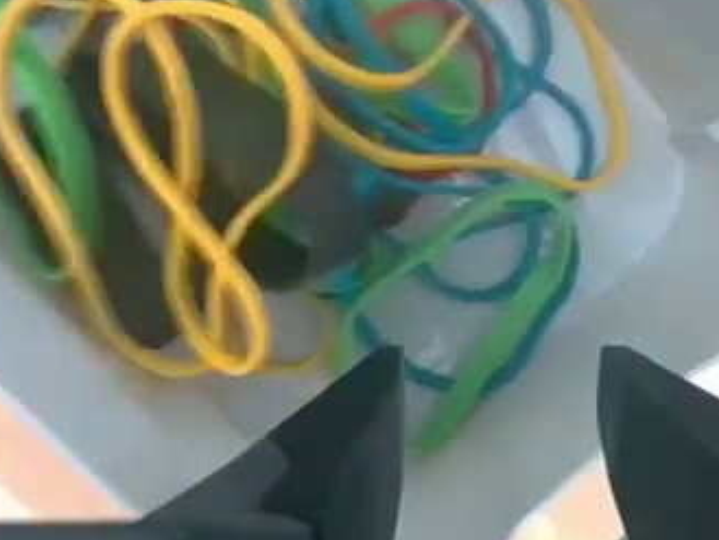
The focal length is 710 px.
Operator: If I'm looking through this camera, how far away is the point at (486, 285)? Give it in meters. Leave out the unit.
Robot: 0.166
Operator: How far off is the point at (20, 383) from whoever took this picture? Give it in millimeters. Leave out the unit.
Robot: 119
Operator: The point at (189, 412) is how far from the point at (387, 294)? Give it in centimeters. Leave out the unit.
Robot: 5.1
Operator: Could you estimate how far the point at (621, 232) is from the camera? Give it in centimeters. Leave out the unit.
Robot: 16.4
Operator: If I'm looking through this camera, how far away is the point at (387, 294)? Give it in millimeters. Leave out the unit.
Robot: 166
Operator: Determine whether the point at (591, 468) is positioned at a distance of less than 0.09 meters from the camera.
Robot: no
